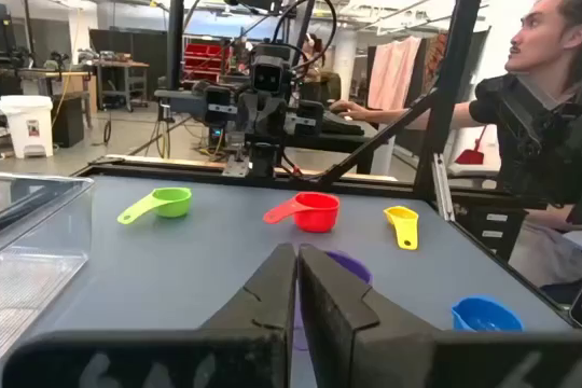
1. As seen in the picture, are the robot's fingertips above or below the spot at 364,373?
above
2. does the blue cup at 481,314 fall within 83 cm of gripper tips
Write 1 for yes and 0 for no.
1
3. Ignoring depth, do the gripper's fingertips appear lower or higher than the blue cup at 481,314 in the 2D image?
higher
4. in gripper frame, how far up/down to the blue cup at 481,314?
down by 18.4 cm
